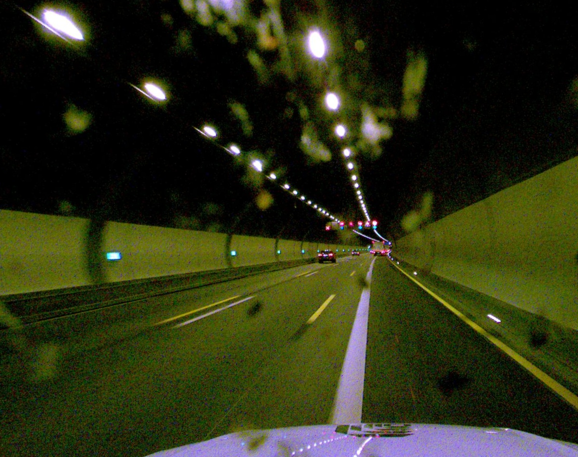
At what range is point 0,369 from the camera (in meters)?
7.24

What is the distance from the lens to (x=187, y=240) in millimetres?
34246

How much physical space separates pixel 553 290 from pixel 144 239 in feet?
77.9

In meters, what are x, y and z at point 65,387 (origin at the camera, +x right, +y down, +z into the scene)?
(-2.55, 1.86, 5.95)

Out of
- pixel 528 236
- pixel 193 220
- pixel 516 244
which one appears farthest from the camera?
pixel 193 220

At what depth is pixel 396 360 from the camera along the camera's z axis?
6201 millimetres

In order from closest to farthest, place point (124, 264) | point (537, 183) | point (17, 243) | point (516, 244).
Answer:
point (537, 183) → point (516, 244) → point (17, 243) → point (124, 264)

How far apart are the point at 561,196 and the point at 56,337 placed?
10103 mm

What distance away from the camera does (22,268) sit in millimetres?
19186

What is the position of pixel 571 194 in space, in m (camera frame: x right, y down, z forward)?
(5.22, -0.63, 7.86)

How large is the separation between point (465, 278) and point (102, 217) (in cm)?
1688

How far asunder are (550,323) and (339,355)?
4.06 m

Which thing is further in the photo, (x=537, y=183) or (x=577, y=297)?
(x=537, y=183)

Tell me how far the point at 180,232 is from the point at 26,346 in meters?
24.0

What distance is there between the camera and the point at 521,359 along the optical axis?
5.88 meters

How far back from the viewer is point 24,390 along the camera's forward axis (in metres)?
5.93

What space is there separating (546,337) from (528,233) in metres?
4.38

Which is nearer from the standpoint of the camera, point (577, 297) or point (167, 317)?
point (577, 297)

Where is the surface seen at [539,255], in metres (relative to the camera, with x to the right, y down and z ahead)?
(5.55, 0.57, 9.50)

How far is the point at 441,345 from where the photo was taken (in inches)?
275

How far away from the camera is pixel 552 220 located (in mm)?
8876

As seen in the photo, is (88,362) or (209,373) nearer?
(209,373)

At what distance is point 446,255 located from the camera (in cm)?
2293
